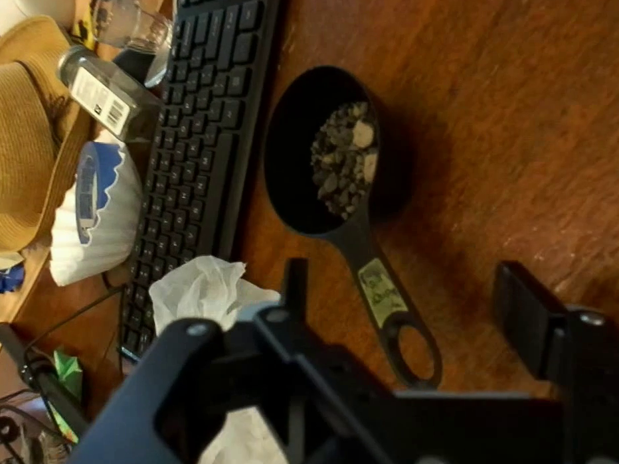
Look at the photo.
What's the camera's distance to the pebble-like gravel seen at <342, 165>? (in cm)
27.8 cm
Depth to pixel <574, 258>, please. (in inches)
7.5 in
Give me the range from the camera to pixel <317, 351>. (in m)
0.100 m
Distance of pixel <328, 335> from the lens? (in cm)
28.2 cm
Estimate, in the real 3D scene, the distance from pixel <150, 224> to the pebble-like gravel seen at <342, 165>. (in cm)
20.6 cm
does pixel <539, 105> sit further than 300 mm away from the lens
no
